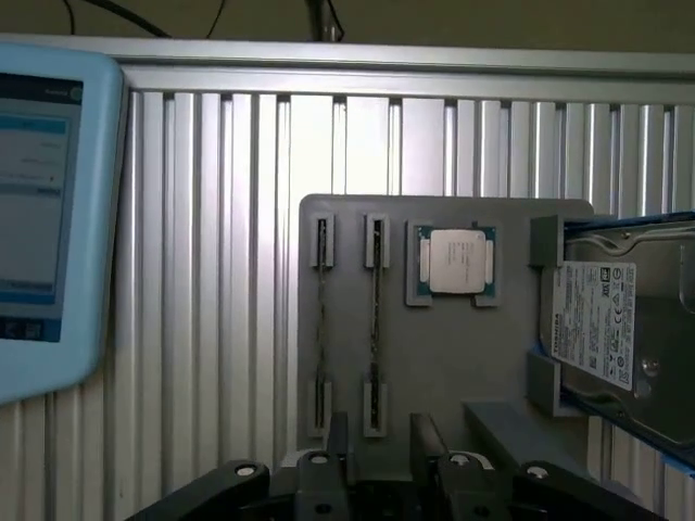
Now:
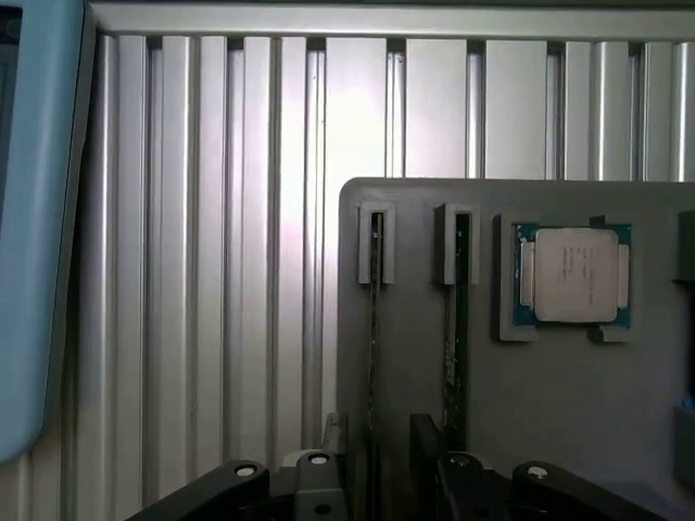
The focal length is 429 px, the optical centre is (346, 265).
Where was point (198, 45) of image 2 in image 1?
[199, 99]
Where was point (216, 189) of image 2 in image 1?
[213, 201]
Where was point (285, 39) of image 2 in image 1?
[261, 96]
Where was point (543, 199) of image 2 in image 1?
[439, 209]
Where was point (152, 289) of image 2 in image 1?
[167, 271]
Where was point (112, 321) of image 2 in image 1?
[139, 294]
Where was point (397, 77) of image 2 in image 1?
[341, 120]
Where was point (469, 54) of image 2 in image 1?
[391, 106]
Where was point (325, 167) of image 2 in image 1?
[289, 186]
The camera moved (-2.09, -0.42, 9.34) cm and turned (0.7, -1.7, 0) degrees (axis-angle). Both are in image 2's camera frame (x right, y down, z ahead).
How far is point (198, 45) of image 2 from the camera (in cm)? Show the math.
Match in image 1: (199, 99)
Lens distortion: small
Corrected for the turn = (199, 99) rotated by (-0.7, 1.7, 0) degrees = (214, 107)
Parallax in y = 107 - 45 = 62 px
Pixels from centre = 107 - 265 = -158 px
Depth = (focal length * move down - pixels from centre * move ahead) / parallax = (429 * (-0.42) - (-158) * 9.34) / 62 = (-180.18 - (-1475.72)) / 62 = 1295.54 / 62 = 20.9 cm
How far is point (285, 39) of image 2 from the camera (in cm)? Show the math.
Match in image 1: (261, 96)
Lens distortion: small
Corrected for the turn = (261, 96) rotated by (-0.7, 1.7, 0) degrees = (275, 103)
Parallax in y = 103 - 39 = 64 px
Pixels from centre = 103 - 265 = -162 px
Depth = (focal length * move down - pixels from centre * move ahead) / parallax = (429 * (-0.42) - (-162) * 9.34) / 64 = (-180.18 - (-1513.08)) / 64 = 1332.9 / 64 = 20.8 cm
